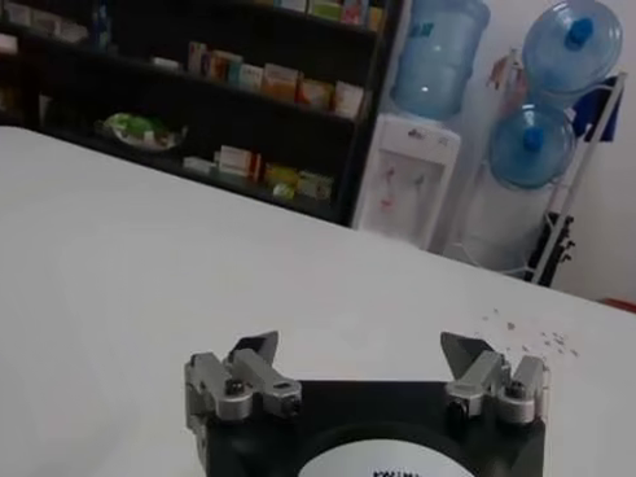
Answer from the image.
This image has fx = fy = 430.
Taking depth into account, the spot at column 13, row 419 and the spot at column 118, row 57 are 1824 millimetres apart.
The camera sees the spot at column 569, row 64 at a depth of 1191 millimetres.
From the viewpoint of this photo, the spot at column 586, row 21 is 1076 millimetres away.
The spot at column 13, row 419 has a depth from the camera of 255 millimetres.
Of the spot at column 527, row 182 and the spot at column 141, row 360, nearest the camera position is the spot at column 141, row 360.
